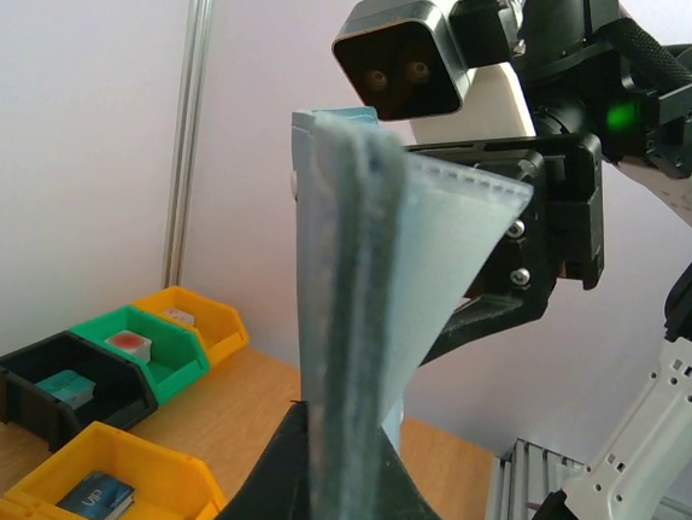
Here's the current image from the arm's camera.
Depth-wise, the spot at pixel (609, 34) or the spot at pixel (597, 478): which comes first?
the spot at pixel (609, 34)
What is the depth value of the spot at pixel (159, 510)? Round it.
around 52 cm
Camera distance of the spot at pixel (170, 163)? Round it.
around 88 cm
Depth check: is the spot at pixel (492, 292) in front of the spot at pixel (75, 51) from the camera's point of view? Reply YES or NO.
YES
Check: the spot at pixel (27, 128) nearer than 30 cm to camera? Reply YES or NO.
NO
